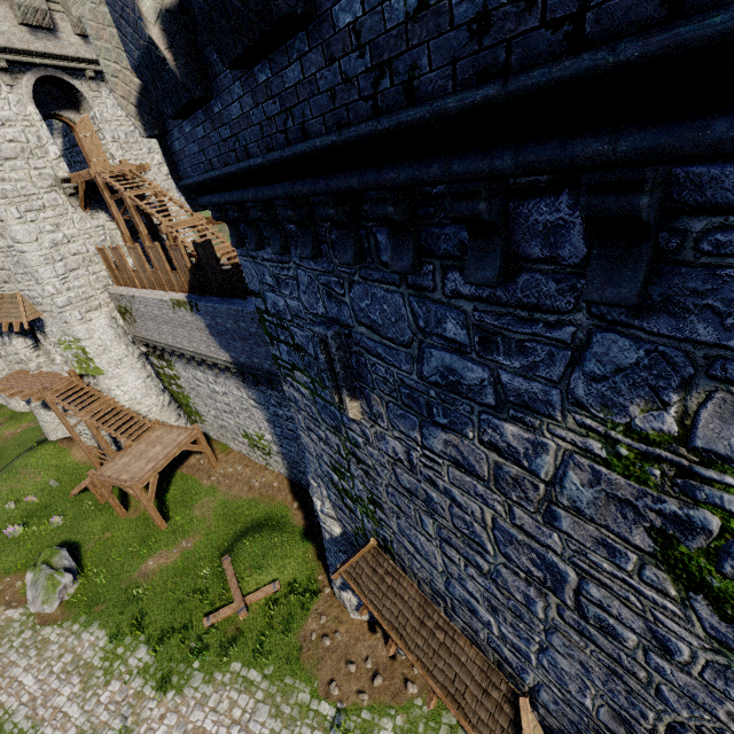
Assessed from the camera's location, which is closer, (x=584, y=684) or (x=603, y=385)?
(x=603, y=385)

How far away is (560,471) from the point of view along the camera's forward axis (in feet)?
11.9

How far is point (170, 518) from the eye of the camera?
18.6 meters

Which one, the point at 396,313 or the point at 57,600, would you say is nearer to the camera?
the point at 396,313

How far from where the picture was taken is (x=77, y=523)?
64.4ft

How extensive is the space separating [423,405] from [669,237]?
10.7 feet

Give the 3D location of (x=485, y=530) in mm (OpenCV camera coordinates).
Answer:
(1664, 2291, 5145)

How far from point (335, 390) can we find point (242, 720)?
39.1 ft

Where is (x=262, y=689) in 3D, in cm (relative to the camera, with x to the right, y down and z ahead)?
(-342, 1052, 1195)

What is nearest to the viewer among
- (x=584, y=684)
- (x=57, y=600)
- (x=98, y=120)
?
(x=584, y=684)

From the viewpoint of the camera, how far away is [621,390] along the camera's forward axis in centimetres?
279

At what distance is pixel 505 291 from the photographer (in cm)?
321

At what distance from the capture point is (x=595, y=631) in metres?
4.25

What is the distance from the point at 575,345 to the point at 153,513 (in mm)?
19950

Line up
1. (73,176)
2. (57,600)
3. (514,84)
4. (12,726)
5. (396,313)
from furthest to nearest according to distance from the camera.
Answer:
(73,176)
(57,600)
(12,726)
(396,313)
(514,84)

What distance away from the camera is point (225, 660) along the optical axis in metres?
12.8

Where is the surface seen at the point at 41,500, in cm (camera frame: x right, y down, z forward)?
(-1919, 788, 2166)

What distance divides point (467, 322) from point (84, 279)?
2226cm

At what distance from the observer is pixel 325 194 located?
3973 mm

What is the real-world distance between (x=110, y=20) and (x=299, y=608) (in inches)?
666

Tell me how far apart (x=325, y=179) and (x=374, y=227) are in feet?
2.39

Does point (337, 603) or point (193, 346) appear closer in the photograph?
point (337, 603)

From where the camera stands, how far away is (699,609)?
3092mm
